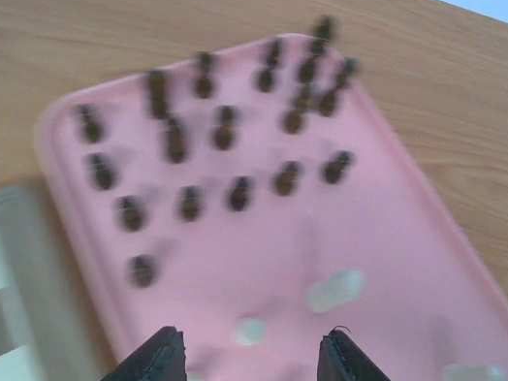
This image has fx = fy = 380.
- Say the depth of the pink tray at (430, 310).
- 24.1 cm.
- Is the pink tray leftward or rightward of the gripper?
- Right.
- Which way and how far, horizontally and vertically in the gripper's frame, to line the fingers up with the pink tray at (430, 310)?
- Right 11.1 cm and down 8.6 cm.
